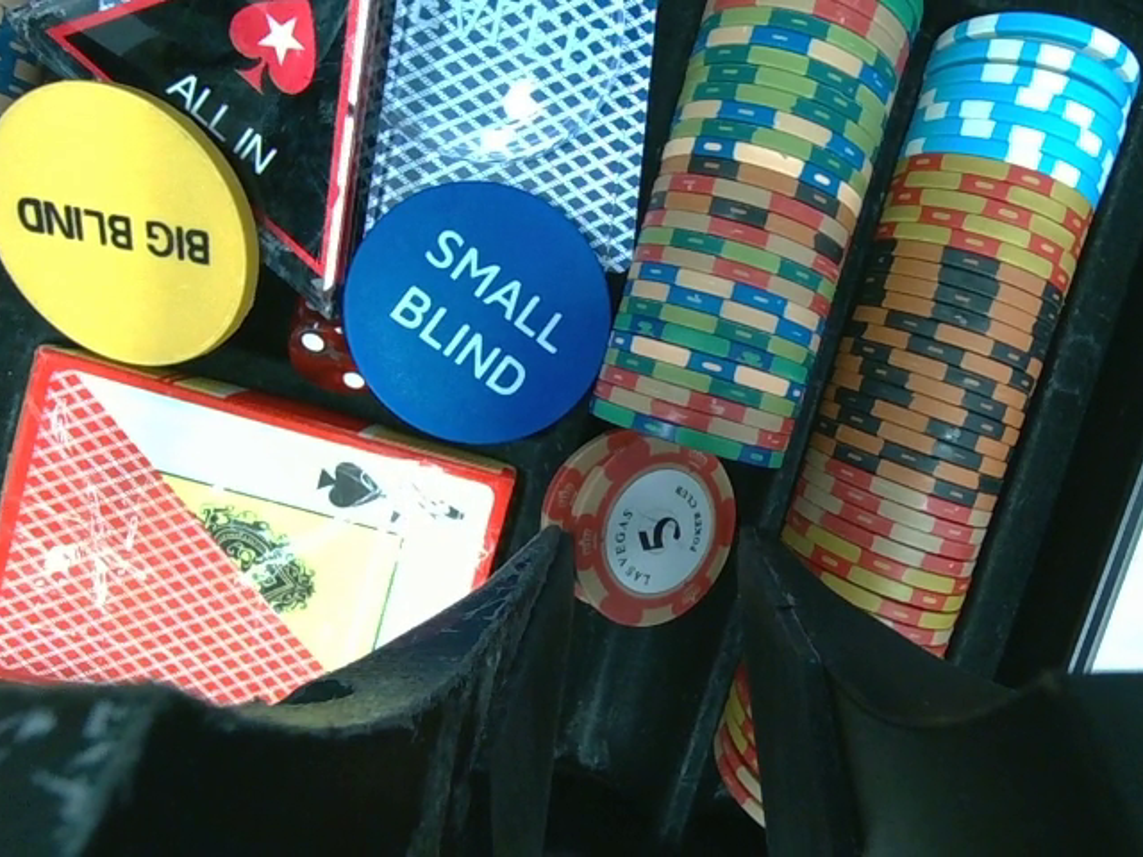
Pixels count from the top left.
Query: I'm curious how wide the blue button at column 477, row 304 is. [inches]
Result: 1.9 inches
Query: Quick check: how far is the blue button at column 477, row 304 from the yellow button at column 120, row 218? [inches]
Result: 2.4 inches
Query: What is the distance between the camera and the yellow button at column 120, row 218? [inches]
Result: 5.1 inches
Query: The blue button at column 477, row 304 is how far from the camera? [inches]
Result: 5.6 inches
